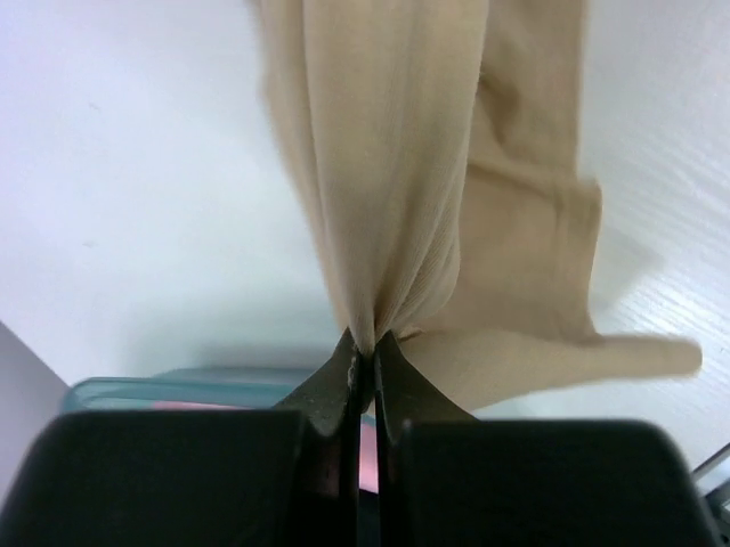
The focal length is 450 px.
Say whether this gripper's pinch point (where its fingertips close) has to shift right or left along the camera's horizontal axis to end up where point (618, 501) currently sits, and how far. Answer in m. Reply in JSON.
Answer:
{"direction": "right", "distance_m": 0.018}

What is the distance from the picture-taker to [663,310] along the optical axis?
228 mm

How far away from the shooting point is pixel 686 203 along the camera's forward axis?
0.212 m

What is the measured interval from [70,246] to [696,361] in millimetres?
510

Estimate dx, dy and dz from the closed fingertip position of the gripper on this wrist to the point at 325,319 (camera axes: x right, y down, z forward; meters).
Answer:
(-0.031, 0.013, 0.174)

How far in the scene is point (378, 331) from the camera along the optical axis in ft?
0.435

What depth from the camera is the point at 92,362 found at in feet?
1.547

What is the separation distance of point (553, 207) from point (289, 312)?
0.649ft

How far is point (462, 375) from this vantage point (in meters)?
0.260

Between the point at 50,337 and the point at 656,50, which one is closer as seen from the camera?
the point at 656,50

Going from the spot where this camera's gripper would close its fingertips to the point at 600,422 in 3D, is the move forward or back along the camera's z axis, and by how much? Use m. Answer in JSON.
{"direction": "back", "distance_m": 0.116}

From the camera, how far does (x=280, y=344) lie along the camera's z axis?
1.143 ft

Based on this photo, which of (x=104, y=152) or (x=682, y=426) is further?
(x=104, y=152)

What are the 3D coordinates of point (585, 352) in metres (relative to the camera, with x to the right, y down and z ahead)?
(0.118, 0.042, 0.244)

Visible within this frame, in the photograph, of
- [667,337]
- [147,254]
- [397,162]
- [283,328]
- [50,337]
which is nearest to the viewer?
[397,162]

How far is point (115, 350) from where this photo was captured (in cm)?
44.7

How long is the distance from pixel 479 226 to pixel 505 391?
97mm

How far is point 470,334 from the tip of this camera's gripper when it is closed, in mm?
129

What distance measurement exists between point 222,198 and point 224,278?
0.064 metres

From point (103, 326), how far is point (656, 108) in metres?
0.485

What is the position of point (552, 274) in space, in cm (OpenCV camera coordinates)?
(9.9, -0.1, 24.3)

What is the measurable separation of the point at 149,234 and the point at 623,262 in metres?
0.353

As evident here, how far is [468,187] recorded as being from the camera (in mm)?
249

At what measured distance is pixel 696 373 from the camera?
0.751 feet

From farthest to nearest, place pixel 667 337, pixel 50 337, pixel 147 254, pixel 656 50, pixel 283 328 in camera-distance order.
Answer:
1. pixel 50 337
2. pixel 147 254
3. pixel 283 328
4. pixel 667 337
5. pixel 656 50

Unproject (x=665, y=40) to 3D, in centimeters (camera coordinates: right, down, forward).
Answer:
(13.2, -10.6, 19.8)

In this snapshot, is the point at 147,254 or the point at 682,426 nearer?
the point at 682,426
